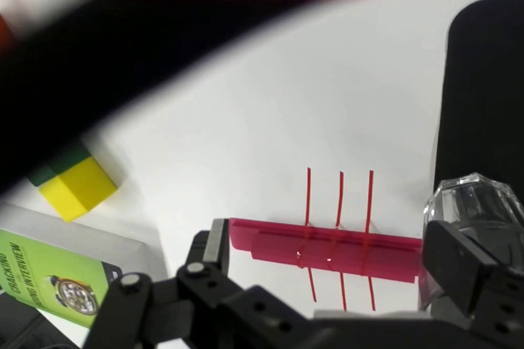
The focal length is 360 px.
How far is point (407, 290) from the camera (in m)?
0.345
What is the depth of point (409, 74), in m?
0.248
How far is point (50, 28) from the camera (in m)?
0.337
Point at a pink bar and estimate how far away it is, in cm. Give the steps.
Pixel: (272, 241)
Edges: (321, 269), (326, 228)
Size in the image = √((326 − 321)² + (269 − 228)²) = 41 px
Real size ≈ 3.9 cm
Depth = focal length × real size ÷ size in the image = 360 × 3.9 ÷ 41 = 34.2 cm
